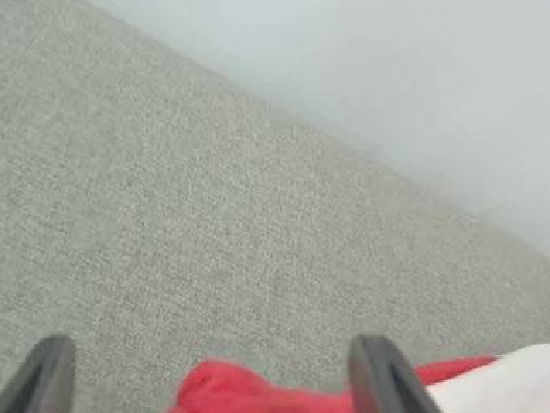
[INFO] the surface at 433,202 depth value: 0.332 metres.
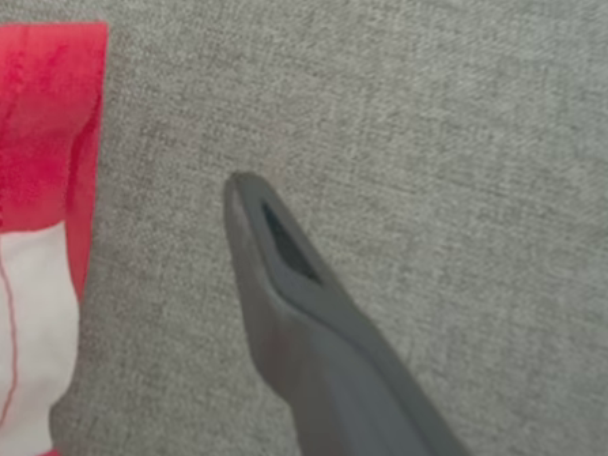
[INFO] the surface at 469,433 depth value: 0.129 metres.
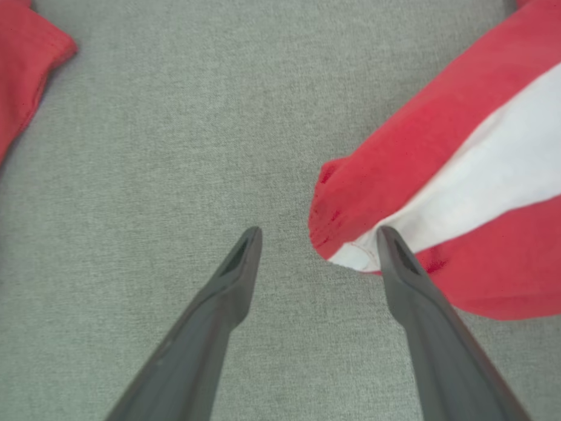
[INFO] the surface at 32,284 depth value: 0.187 metres.
